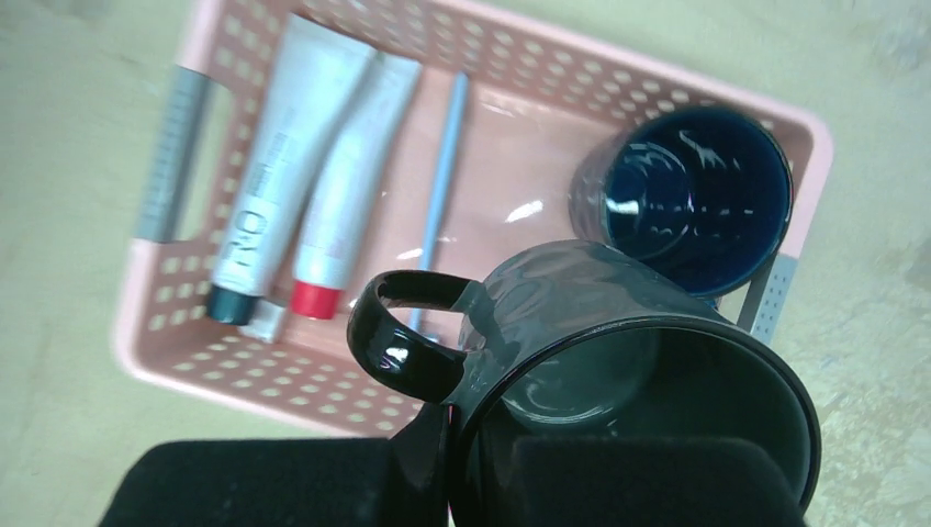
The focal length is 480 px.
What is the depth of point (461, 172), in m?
0.295
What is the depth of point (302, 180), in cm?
26.2
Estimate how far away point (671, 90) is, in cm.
22.6
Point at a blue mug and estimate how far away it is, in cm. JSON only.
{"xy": [680, 191], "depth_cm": 28.7}
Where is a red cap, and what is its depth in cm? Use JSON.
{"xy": [315, 301], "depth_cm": 27.1}
